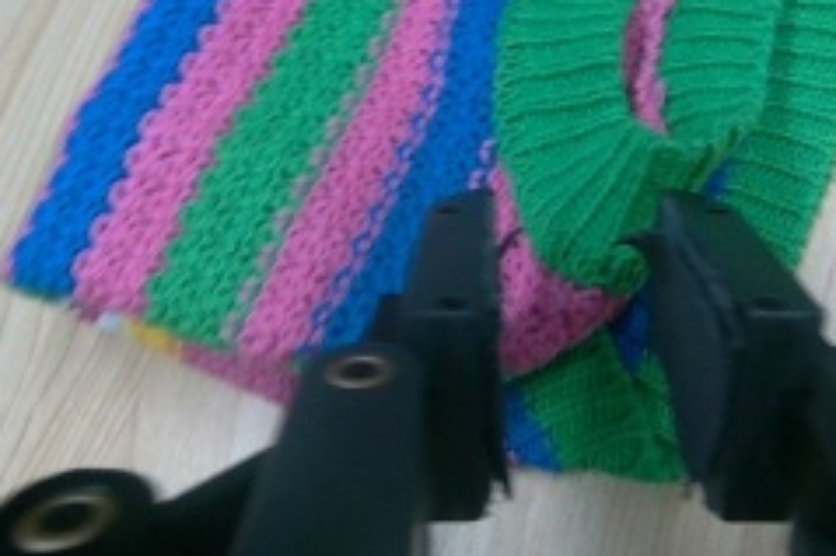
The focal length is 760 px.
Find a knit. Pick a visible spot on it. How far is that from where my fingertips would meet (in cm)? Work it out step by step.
Where the fingertips would meet: pixel (586, 316), depth: about 11.4 cm
Knit: pixel (554, 26), depth: about 13.9 cm
Ahead = object depth - fingertip depth = 13.9 - 11.4 = 2.5 cm
Right of the fingertips: about -0.4 cm
Down from the fingertips: about -5.1 cm
Total distance = sqrt(ahead^2 + right^2 + down^2) = sqrt(2.5^2 + (-0.4)^2 + (-5.1)^2) = 5.7 cm
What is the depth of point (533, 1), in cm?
14.1
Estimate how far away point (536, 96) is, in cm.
12.6
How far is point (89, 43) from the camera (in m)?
0.19
